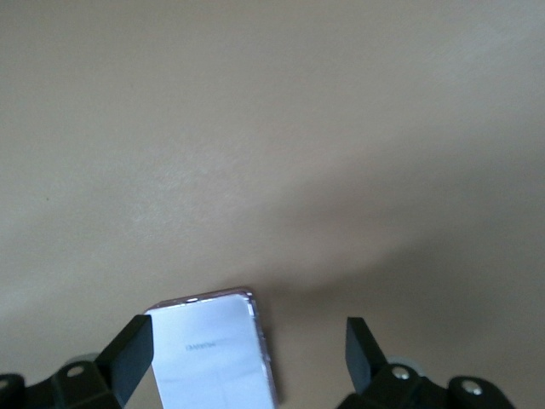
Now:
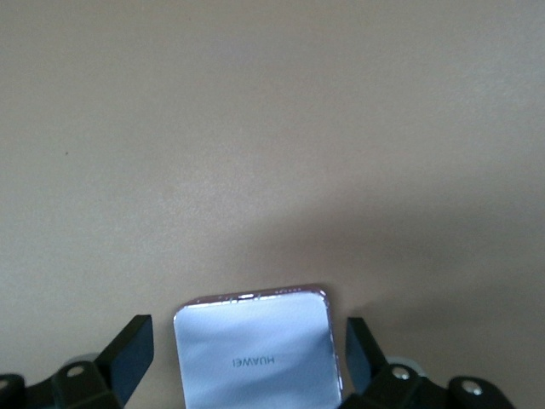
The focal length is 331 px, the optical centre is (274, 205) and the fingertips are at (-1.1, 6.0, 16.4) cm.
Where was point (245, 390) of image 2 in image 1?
[196, 369]
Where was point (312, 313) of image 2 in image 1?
[238, 310]
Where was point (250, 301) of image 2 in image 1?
[194, 303]
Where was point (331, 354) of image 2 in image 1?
[254, 338]
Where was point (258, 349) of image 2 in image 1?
[203, 337]
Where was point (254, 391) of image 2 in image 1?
[202, 367]
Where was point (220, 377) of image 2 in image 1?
[178, 359]
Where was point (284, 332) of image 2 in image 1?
[220, 324]
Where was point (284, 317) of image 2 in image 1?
[219, 314]
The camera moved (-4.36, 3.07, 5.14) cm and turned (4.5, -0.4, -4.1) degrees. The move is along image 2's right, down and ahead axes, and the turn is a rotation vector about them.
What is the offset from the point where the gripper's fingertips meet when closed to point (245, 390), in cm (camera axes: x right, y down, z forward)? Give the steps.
Match in image 1: (196, 369)
Lens distortion: small
With the camera's turn undone = (196, 369) rotated by (-4.5, 0.4, 4.1) degrees = (182, 396)
Parallax in x = 182 - 245 = -63 px
Pixels from centre = 182 - 274 = -92 px
Depth = (focal length × move right - pixels from centre × move ahead) / parallax = (331 × (-4.36) - (-92) × 5.14) / (-63) = (-1443.16 - (-472.88)) / (-63) = -970.28 / (-63) = 15.4 cm
Right of the camera = (x - centre x) × depth / focal length = (245 - 274) × 15.4 / 331 = -1.3 cm
Down from the camera = (y - centre y) × depth / focal length = (390 - 205) × 15.4 / 331 = 8.6 cm
Offset = (right, down, depth) - fingertips = (-1.3, 8.6, 15.4) - (-1.1, 6.0, 16.4) = (-0.2, 2.6, -1.0) cm
Is that point where the fingertips would close? no
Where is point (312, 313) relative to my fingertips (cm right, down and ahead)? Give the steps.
Match in image 1: (238, 310)
Lens distortion: small
With the camera's turn undone = (238, 310) rotated by (-4.5, 0.4, 4.1) degrees = (231, 336)
Parallax in x = 231 - 312 = -81 px
Pixels from centre = 231 - 274 = -43 px
Depth = (focal length × move right - pixels from centre × move ahead) / parallax = (331 × (-4.36) - (-43) × 5.14) / (-81) = (-1443.16 - (-221.02)) / (-81) = -1222.14 / (-81) = 15.1 cm
Right of the camera = (x - centre x) × depth / focal length = (312 - 274) × 15.1 / 331 = 1.7 cm
Down from the camera = (y - centre y) × depth / focal length = (313 - 205) × 15.1 / 331 = 4.9 cm
Offset = (right, down, depth) - fingertips = (1.7, 4.9, 15.1) - (-1.1, 6.0, 16.4) = (2.8, -1.1, -1.3) cm
Is that point where the fingertips would close? maybe
